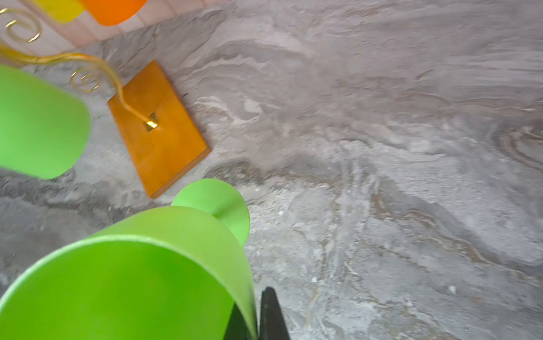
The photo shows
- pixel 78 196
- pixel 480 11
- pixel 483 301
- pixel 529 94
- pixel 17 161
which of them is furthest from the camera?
pixel 78 196

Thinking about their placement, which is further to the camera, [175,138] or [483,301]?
[175,138]

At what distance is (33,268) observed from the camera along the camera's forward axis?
0.242 ft

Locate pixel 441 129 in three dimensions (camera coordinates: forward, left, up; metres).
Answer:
(0.338, -0.209, 0.047)

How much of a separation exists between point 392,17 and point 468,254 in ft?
1.01

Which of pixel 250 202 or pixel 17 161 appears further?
pixel 250 202

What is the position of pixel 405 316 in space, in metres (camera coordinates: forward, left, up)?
(0.304, -0.146, -0.149)

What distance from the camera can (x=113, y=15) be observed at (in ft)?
0.83

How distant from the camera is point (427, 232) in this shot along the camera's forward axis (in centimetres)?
31.7

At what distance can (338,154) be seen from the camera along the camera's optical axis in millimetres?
360

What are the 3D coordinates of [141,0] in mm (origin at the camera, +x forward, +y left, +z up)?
(257, 139, 168)

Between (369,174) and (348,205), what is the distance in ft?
0.15

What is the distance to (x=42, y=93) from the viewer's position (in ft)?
0.66

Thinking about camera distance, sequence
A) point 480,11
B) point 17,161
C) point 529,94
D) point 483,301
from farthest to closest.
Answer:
point 480,11, point 529,94, point 483,301, point 17,161

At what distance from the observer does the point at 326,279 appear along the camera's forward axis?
33.0cm

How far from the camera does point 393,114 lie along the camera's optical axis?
0.35 m

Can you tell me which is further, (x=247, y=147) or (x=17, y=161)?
(x=247, y=147)

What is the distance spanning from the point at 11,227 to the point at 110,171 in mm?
251

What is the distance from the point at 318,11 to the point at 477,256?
14.86 inches

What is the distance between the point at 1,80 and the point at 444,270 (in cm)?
44.6

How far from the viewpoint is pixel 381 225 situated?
1.081ft

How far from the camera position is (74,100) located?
233 mm

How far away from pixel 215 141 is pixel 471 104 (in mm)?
346
